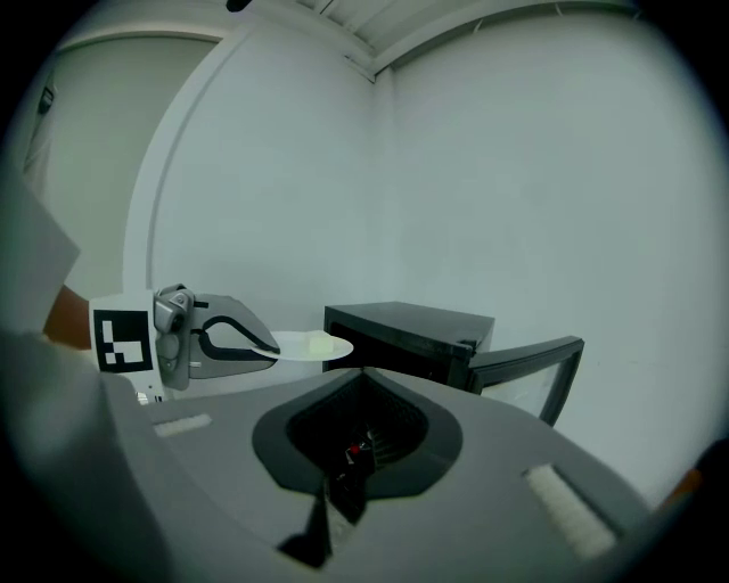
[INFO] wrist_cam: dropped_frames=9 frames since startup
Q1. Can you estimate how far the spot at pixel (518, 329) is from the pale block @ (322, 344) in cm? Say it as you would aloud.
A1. Sixty-two centimetres.

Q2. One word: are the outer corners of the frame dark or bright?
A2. Dark

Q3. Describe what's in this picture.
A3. A fisheye view over a grey gripper shows another gripper with a black-and-white marker holding a white plate with a pale green block on it, next to a black microwave-like box in a white-walled room.

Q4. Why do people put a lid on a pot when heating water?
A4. A lid traps heat, so the water boils faster.

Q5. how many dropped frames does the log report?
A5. The log reports 9 dropped frames.

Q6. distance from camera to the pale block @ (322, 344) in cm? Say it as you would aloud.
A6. Twenty-three centimetres.

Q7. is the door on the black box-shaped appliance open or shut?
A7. Open

